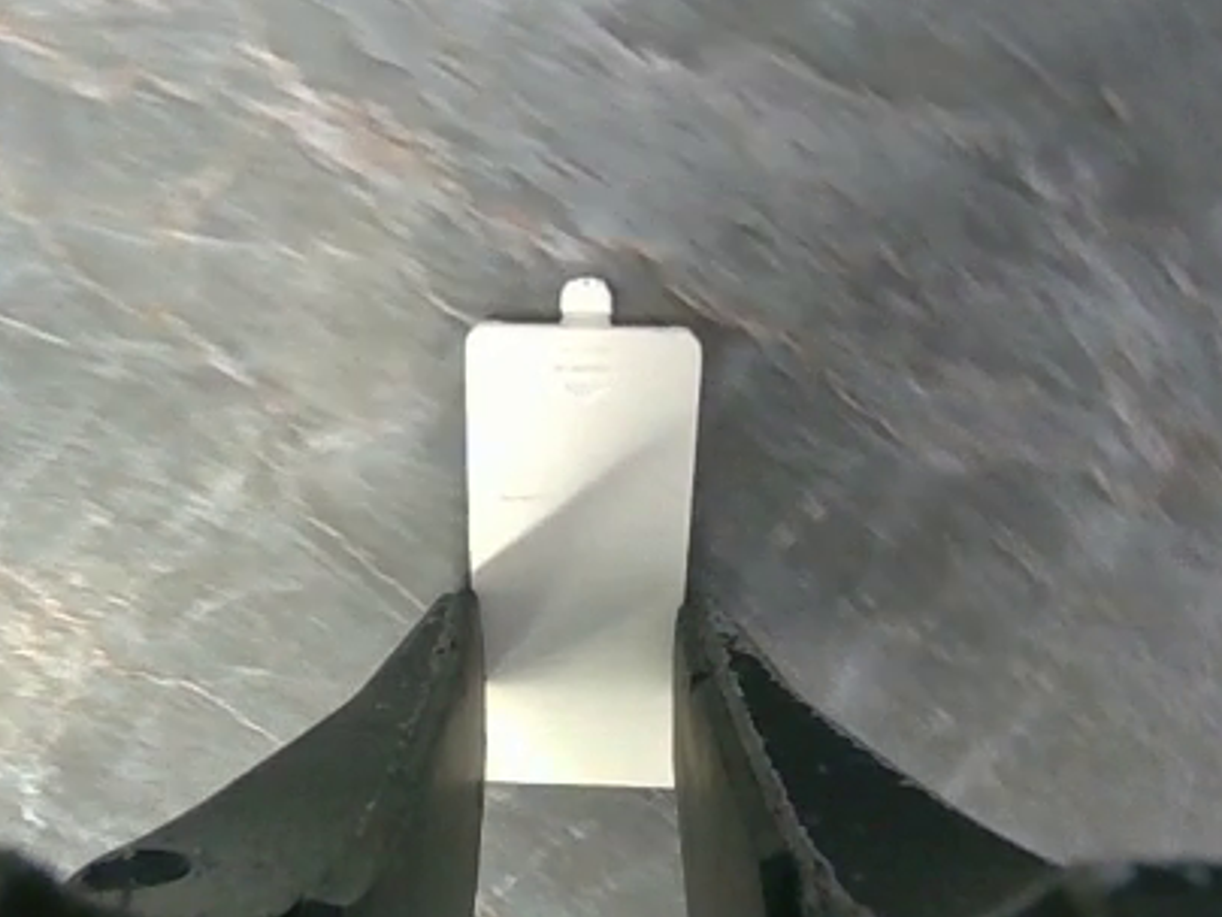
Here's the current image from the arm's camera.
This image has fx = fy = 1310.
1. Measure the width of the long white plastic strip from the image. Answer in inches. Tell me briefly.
About 1.0 inches.
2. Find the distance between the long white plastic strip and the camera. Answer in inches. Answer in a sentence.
I'd estimate 5.4 inches.
